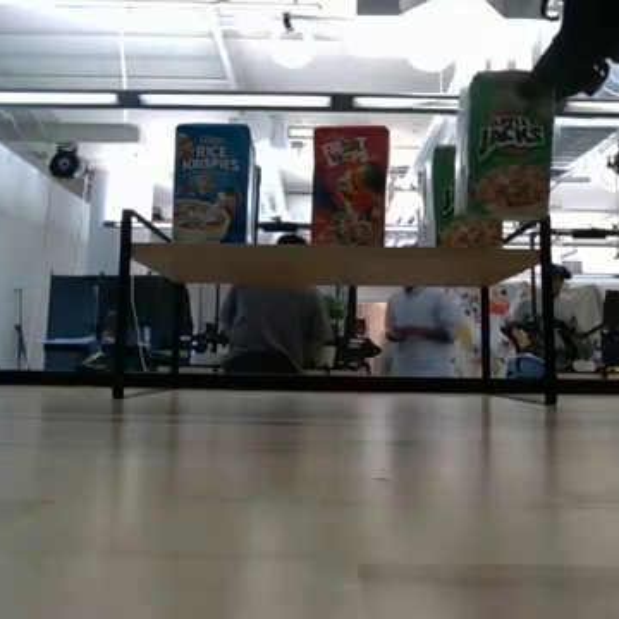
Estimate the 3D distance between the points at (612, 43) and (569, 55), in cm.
3.5
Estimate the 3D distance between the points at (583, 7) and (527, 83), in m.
0.066
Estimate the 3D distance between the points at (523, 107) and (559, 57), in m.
0.055
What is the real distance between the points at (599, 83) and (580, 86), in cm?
4.4
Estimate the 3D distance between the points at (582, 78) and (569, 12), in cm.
7.3
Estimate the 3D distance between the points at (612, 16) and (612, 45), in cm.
2.2
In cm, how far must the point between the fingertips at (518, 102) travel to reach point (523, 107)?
1.6
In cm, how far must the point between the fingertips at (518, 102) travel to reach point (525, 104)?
1.7
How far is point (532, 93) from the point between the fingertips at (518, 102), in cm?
2.3
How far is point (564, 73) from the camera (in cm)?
46.8
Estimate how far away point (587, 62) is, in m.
0.458
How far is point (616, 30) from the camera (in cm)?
43.9
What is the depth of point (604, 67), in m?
0.536
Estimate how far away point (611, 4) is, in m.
0.435
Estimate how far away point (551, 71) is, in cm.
47.2
